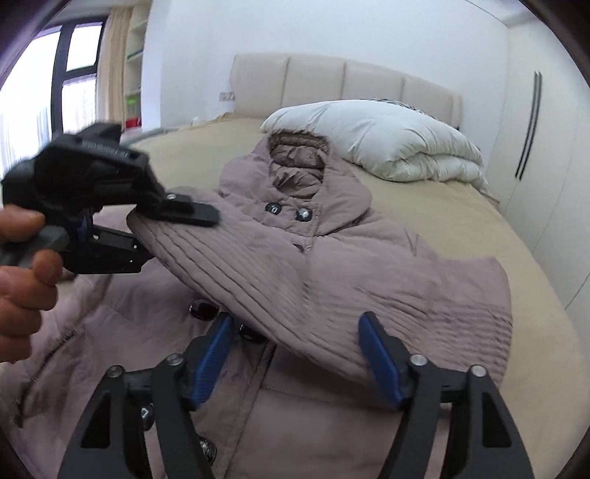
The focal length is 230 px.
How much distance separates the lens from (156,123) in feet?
5.34

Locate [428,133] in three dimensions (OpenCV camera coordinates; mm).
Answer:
(459, -421, 600)

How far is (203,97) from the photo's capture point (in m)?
1.71

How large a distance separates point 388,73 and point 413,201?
4.648 ft

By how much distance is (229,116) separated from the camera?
5.154ft

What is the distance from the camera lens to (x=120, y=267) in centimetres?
14.3

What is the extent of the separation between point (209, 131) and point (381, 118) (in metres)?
1.03

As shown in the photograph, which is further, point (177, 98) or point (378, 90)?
point (177, 98)

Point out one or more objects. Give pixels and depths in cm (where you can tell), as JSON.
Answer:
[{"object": "white duvet", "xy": [387, 147], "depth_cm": 60.0}, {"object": "window", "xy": [74, 85]}, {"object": "padded headboard", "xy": [332, 81], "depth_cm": 132.2}, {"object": "mauve quilted coat", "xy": [332, 398], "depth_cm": 15.3}, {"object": "tan bed sheet", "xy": [461, 228], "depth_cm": 48.3}]

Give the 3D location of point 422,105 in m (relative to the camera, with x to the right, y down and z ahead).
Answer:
(0.959, -1.134, 1.228)

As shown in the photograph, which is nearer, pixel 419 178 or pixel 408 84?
pixel 419 178

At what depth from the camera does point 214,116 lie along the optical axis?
1821mm

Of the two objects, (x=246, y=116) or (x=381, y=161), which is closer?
(x=381, y=161)

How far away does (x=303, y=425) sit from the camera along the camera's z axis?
13.5 centimetres

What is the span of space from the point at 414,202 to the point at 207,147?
853 millimetres

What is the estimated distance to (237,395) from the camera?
15.0cm

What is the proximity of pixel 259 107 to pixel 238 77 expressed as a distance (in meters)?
0.38

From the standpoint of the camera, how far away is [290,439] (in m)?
0.12
